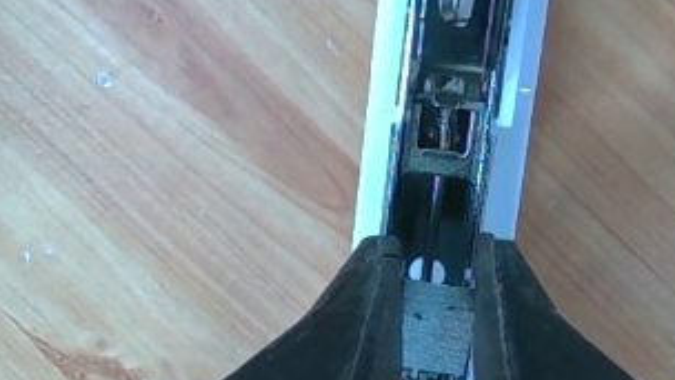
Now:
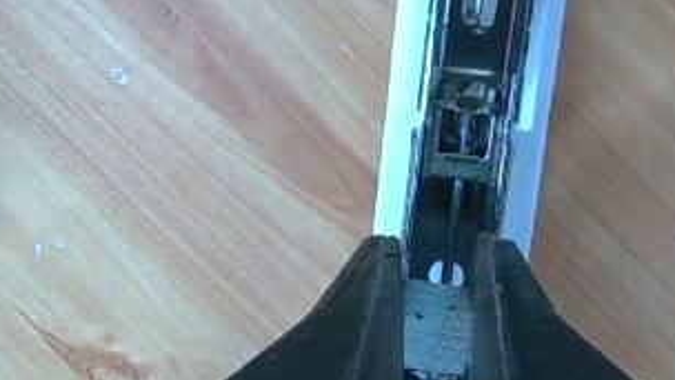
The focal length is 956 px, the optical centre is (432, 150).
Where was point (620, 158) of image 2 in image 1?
[612, 150]
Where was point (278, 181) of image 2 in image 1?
[267, 181]
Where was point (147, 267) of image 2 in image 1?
[138, 272]
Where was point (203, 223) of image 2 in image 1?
[192, 226]
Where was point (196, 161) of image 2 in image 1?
[183, 163]
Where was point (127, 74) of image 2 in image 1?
[111, 77]
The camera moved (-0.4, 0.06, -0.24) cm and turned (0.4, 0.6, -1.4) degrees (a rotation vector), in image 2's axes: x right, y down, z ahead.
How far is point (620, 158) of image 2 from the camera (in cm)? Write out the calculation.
Match in image 1: (612, 150)
Lens distortion: small
Corrected for the turn = (612, 150) rotated by (-0.4, -0.6, 1.4) degrees = (602, 161)
Shift in x = 602 − 620 = -18 px
Pixels from centre = 602 − 432 = 170 px
Depth = (focal length × move right − pixels from centre × move ahead) / shift = (956 × (-0.4) − 170 × (-0.24)) / (-18) = (-382.4 − (-40.8)) / (-18) = -341.6 / (-18) = 19.0 cm
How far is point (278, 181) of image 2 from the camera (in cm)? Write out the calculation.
Match in image 1: (267, 181)
Lens distortion: small
Corrected for the turn = (267, 181) rotated by (-0.4, -0.6, 1.4) degrees = (256, 184)
Shift in x = 256 − 278 = -22 px
Pixels from centre = 256 − 432 = -176 px
Depth = (focal length × move right − pixels from centre × move ahead) / shift = (956 × (-0.4) − (-176) × (-0.24)) / (-22) = (-382.4 − 42.24) / (-22) = -424.64 / (-22) = 19.3 cm
